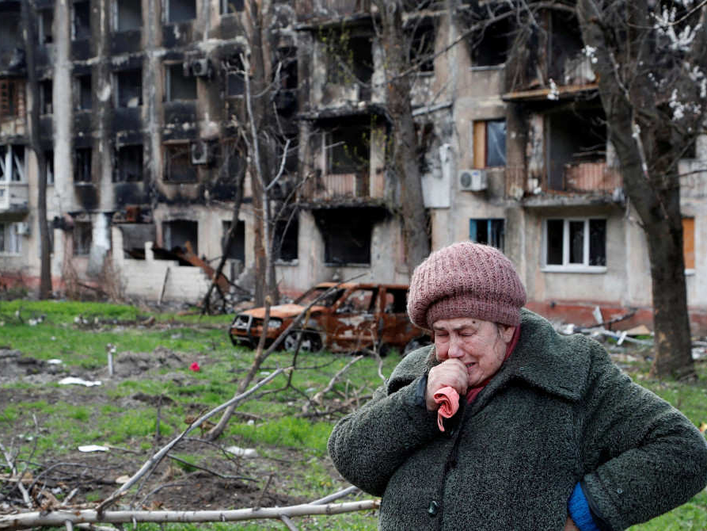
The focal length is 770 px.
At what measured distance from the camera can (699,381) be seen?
39.8 ft

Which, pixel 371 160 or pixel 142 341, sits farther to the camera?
pixel 371 160

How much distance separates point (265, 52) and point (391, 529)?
20062 mm

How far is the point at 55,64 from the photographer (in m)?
35.2

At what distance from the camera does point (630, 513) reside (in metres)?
2.04

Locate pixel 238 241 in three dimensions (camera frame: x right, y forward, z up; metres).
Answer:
(-4.62, 30.99, 0.97)

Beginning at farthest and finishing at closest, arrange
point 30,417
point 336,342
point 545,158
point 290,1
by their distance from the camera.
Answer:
1. point 290,1
2. point 545,158
3. point 336,342
4. point 30,417

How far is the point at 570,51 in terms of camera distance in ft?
78.6

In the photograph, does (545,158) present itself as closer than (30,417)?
No

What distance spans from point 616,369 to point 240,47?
29.1 metres

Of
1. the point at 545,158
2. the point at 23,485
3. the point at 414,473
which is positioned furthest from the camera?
the point at 545,158

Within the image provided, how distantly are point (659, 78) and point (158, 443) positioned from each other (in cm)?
1799

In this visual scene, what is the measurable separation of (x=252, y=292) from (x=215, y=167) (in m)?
6.19

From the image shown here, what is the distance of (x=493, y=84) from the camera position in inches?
958

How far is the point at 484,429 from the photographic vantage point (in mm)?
2227

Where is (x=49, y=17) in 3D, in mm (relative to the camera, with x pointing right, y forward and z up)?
(-14369, 36373, 11730)

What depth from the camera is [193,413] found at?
9339 millimetres

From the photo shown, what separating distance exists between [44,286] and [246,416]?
25539 mm

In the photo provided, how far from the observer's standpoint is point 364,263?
90.2 feet

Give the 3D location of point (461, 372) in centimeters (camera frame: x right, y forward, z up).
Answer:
(31, 223, -31)

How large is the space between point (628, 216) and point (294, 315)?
11.0 meters

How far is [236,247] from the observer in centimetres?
3105

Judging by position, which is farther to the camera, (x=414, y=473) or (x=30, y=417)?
(x=30, y=417)
